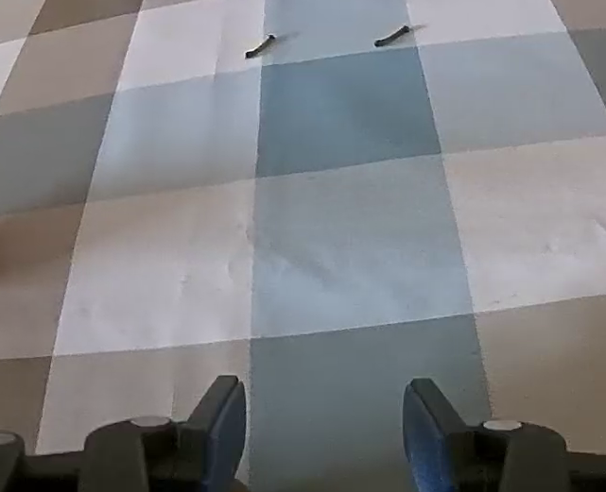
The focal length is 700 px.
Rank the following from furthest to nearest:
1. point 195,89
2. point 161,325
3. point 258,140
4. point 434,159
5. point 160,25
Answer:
point 160,25
point 195,89
point 258,140
point 434,159
point 161,325

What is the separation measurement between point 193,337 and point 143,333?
0.055ft

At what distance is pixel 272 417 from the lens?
18.8 centimetres

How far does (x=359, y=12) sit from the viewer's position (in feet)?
0.990

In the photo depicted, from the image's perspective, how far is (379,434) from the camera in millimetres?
180

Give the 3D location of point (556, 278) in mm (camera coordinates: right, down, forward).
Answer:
(75, 10, 200)

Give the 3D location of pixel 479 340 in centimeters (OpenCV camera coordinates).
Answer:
(4.9, 2.7, 19.2)

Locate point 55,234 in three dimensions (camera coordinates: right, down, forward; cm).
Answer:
(-9.0, -0.4, 24.7)

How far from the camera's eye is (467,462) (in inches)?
3.69

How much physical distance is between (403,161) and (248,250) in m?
0.062

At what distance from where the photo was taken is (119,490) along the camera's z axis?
0.075 metres

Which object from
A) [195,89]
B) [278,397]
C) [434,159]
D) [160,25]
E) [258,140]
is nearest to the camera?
[278,397]

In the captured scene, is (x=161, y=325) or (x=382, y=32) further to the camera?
(x=382, y=32)

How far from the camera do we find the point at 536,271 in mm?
203

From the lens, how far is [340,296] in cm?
21.0

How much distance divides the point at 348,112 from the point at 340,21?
63mm

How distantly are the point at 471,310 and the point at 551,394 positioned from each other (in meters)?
0.035

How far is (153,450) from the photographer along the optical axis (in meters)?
0.094

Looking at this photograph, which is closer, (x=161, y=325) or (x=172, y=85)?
(x=161, y=325)

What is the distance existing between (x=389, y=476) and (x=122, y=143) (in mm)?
168

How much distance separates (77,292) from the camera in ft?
0.747

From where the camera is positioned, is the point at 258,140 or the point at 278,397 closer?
the point at 278,397

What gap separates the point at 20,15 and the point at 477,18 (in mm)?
249
